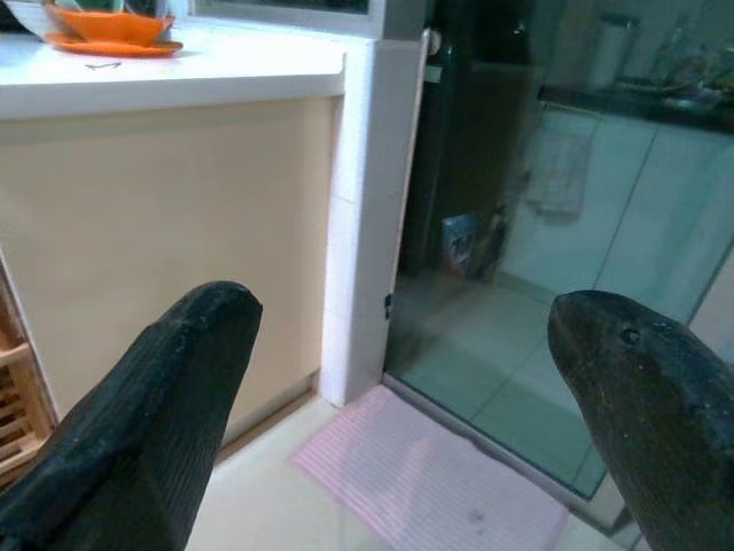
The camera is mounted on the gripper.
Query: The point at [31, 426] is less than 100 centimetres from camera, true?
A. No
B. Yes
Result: B
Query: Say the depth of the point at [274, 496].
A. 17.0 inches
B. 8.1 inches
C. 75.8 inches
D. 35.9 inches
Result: D
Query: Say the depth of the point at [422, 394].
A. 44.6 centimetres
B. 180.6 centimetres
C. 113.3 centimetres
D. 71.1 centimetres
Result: C
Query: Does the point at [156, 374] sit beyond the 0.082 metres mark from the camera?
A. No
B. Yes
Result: A
